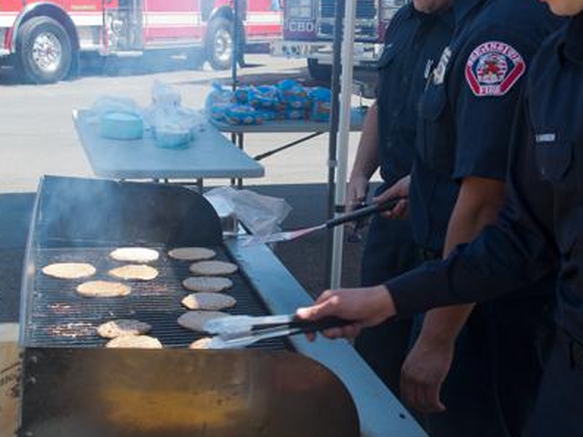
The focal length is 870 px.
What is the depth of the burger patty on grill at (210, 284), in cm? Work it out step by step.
Edge pixels: (182, 284), (232, 284)
Real size ≈ 16.0 cm
Size in pixels = 232 − 182 = 50 px
Depth = focal length × real size ÷ size in pixels = 870 × 16.0 ÷ 50 = 278.4 cm
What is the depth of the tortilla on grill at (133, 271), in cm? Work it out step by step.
Edge pixels: (108, 272), (158, 272)
Real size ≈ 16.4 cm
Size in pixels = 158 − 108 = 50 px
Depth = focal length × real size ÷ size in pixels = 870 × 16.4 ÷ 50 = 285.4 cm
